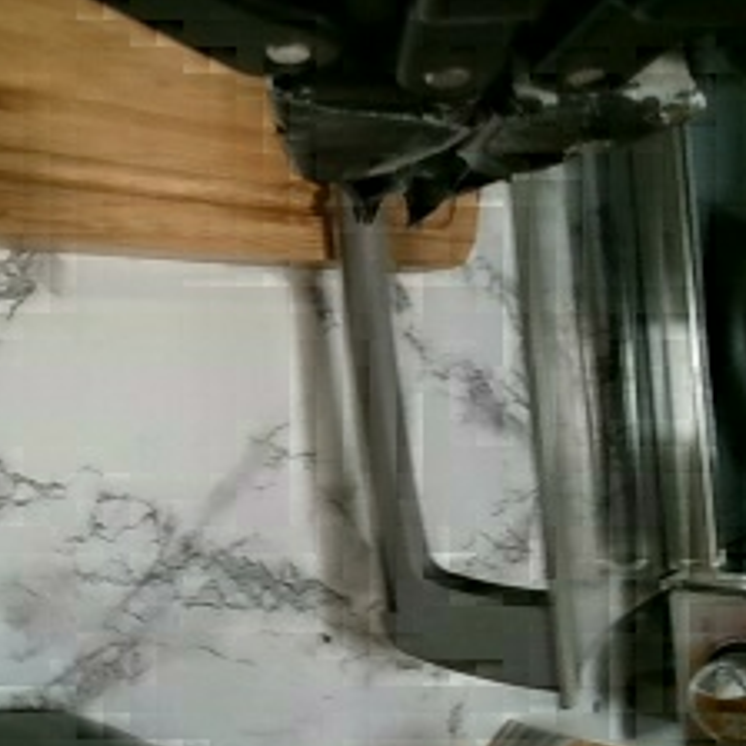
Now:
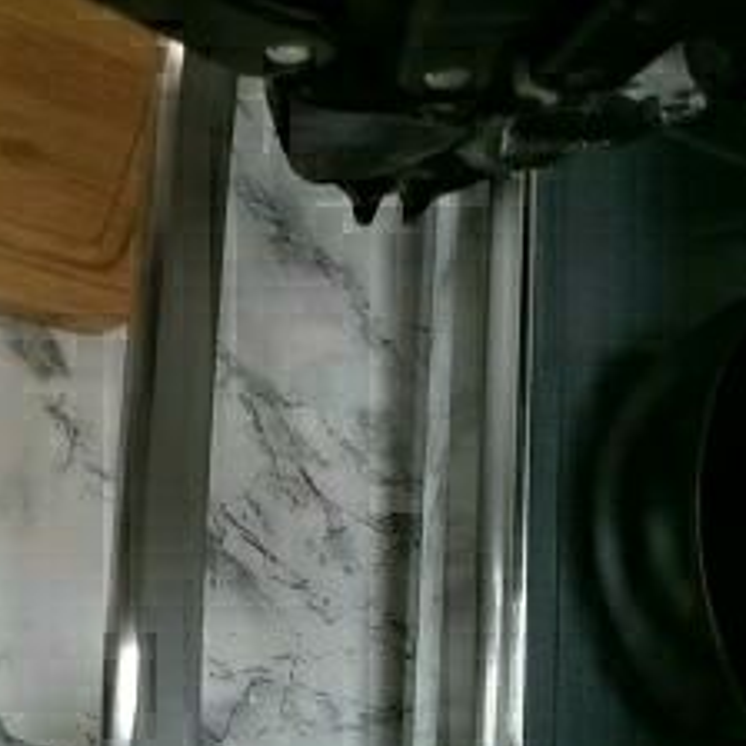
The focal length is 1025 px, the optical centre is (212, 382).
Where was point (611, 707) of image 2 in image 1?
[739, 465]
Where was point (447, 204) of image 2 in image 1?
hidden
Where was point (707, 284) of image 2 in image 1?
out of view
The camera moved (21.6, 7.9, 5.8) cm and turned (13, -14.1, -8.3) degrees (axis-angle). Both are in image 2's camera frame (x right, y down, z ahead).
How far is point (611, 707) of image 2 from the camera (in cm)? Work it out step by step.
In image 1: (739, 465)
Lens distortion: small
Corrected for the turn = (739, 465) rotated by (-13, 14.1, 8.3) degrees = (1119, 867)
Shift in x = 1119 - 611 = 508 px
Pixels from centre = 1119 - 212 = 907 px
Depth = (focal length * move right - pixels from centre * move ahead) / shift = (1025 * 21.6 - 907 * 5.8) / 508 = (22140 - 5260.6) / 508 = 16879.4 / 508 = 33.2 cm
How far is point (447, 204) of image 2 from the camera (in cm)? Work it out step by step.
In image 1: hidden, so can't triangulate
Estimated depth ~ 37.4 cm
